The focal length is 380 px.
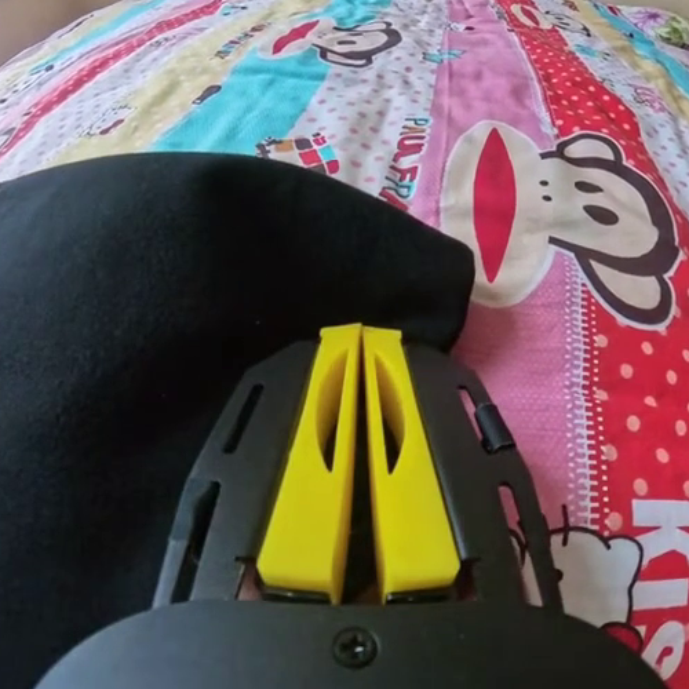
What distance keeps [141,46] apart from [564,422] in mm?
765

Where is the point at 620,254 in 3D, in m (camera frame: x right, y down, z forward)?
(0.184, -0.061, 0.213)

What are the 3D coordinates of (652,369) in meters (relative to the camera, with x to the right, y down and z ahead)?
(0.166, 0.013, 0.167)

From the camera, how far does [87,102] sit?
0.362 meters

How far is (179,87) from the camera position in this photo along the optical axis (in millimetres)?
360

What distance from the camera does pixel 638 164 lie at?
0.261 meters

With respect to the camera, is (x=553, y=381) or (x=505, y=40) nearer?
(x=553, y=381)

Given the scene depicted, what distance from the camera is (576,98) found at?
1.099ft

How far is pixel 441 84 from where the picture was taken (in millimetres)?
358

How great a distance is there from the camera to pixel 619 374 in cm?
16.9

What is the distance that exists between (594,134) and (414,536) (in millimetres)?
399

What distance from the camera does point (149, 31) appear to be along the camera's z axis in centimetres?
55.3

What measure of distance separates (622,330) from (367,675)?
216mm

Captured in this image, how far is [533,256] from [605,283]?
48 millimetres

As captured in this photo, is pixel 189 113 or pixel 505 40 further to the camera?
pixel 505 40

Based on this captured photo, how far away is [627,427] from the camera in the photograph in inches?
5.95

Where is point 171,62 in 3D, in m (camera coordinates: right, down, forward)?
(-0.233, -0.374, 0.405)

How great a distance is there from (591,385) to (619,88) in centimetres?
51.2

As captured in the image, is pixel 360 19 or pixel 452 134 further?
pixel 360 19

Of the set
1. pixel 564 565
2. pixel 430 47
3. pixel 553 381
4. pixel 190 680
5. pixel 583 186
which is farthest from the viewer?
pixel 430 47

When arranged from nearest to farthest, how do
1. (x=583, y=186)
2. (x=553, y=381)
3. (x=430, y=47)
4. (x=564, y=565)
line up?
(x=564, y=565), (x=553, y=381), (x=583, y=186), (x=430, y=47)

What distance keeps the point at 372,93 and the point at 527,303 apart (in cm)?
28.2

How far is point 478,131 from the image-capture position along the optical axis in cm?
30.3
